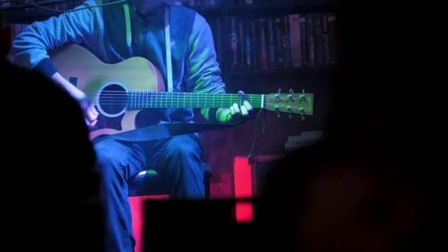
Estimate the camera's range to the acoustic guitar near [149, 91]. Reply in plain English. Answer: Around 239 centimeters.
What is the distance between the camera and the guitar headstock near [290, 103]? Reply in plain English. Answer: 240 centimeters, roughly.
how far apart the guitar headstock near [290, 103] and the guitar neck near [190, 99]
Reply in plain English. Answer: 33 centimeters or so.
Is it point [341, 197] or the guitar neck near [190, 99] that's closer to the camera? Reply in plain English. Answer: That would be point [341, 197].
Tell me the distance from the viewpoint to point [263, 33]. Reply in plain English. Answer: Close to 258 centimeters.
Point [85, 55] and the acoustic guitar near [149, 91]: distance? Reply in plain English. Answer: Around 24 centimeters, point to point.
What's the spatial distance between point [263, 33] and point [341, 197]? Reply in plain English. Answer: It comes to 125 centimeters.
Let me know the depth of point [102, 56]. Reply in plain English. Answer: About 242 centimeters from the camera.
